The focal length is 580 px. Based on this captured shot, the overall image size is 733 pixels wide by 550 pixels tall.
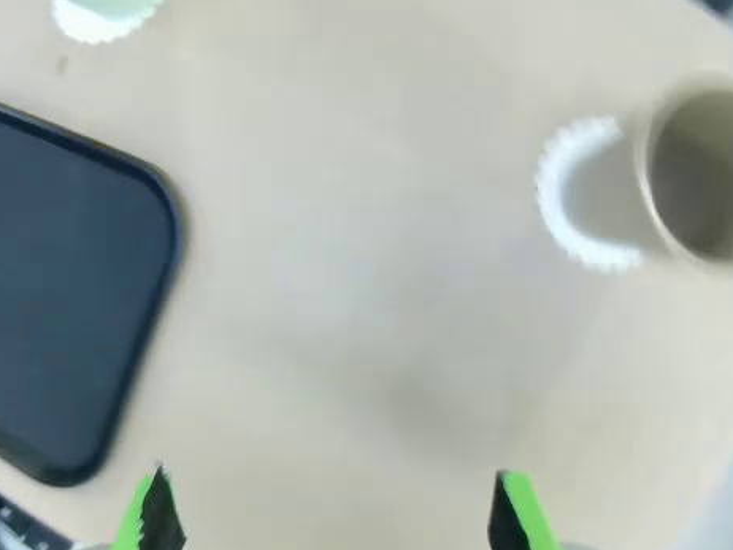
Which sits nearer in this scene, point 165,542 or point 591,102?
point 165,542

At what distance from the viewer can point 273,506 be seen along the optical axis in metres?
0.385

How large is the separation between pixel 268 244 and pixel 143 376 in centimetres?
13.2

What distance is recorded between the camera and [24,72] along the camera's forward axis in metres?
0.378

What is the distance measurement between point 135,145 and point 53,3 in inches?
5.91

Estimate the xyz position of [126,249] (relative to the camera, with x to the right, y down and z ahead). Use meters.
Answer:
(-0.165, -0.020, 0.375)

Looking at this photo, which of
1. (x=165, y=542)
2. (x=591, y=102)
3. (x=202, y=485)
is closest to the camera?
(x=165, y=542)

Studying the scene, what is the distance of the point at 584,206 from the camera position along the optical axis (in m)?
0.357

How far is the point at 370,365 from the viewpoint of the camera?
37.4 cm

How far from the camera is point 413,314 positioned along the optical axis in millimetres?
370

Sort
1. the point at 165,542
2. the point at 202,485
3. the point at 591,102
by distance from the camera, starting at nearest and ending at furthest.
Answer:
the point at 165,542
the point at 591,102
the point at 202,485

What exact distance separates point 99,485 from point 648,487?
1.368ft

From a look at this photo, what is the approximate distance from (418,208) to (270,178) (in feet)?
0.320

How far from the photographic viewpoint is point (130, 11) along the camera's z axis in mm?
368

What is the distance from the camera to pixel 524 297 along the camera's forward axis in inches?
14.35

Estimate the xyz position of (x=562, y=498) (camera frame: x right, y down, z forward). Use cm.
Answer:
(14.1, 15.5, 37.1)

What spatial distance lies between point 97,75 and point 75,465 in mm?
296

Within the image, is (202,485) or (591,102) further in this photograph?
(202,485)

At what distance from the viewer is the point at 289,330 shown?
37.6 centimetres

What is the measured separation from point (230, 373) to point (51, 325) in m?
0.145

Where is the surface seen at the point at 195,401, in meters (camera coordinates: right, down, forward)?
(-0.119, 0.088, 0.384)

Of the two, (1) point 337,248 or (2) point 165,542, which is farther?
(1) point 337,248

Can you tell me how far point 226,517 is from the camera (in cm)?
38.8
